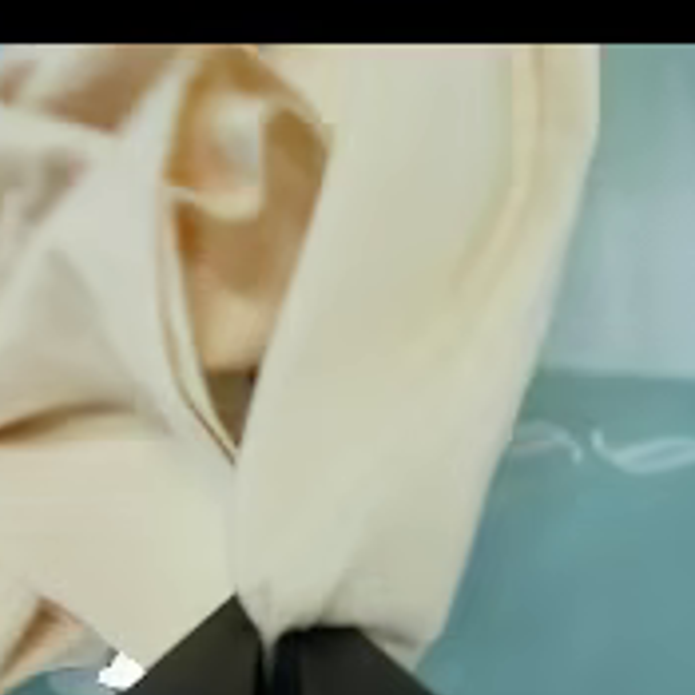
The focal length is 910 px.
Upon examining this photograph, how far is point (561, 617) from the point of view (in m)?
0.264

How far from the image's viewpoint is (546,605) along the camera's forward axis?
0.870ft

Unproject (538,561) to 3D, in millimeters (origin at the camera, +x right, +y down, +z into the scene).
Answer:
(55, 62, 263)

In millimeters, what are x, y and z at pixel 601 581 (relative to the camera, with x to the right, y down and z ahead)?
(70, 65, 255)

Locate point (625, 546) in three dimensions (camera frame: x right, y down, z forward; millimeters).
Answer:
(75, 54, 250)

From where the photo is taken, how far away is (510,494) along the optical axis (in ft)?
0.863

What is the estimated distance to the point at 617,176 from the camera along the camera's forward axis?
0.749ft

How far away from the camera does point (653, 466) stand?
24.1 centimetres

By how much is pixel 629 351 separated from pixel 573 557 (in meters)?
0.062

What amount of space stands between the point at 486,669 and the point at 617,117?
163mm

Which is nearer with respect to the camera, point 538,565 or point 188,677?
point 188,677

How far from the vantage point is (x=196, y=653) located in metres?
0.145

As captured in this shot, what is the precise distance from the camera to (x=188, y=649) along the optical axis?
0.147m

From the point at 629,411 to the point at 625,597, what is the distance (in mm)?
54

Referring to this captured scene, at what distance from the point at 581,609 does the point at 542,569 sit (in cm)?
1.5

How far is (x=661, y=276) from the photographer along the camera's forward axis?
0.229m

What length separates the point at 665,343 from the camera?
0.763ft

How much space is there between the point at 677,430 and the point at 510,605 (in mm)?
74

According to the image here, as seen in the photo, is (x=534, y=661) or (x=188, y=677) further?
(x=534, y=661)

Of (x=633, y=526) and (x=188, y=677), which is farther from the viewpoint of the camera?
(x=633, y=526)

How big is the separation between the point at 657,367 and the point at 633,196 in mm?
42
